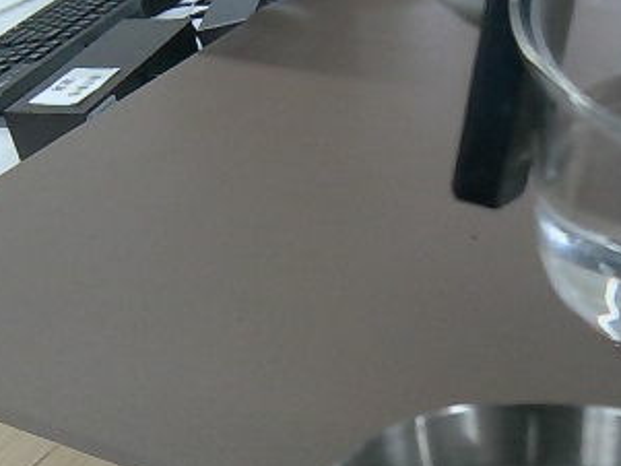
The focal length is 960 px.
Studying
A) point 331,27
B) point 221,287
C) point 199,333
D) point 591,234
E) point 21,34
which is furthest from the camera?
point 21,34

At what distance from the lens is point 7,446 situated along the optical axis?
0.429m

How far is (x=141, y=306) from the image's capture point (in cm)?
53.5

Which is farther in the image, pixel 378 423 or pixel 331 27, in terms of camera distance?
pixel 331 27

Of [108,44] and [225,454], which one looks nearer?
[225,454]

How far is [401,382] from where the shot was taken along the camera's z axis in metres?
0.449

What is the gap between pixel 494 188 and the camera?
13.5 centimetres

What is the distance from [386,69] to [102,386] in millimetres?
391

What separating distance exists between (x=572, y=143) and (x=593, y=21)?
0.058 ft

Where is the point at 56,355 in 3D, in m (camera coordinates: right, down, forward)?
(-0.128, 0.063, 0.508)

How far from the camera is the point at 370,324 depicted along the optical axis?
49.0 centimetres

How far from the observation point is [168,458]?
1.413 feet

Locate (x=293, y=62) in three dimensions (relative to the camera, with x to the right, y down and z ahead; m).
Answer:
(-0.012, -0.140, 0.810)

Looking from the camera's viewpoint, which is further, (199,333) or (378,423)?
(199,333)

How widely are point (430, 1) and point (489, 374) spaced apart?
535 mm

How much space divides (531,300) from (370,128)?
0.236 metres

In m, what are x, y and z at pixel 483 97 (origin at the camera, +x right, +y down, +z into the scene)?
(0.024, -0.019, 0.133)

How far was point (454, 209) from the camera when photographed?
0.575 meters

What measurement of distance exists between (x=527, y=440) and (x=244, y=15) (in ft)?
3.231

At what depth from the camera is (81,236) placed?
611 mm

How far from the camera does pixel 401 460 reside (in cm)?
11.9

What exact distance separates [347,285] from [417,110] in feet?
0.725

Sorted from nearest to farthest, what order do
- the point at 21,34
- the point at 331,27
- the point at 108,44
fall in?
the point at 331,27 < the point at 108,44 < the point at 21,34
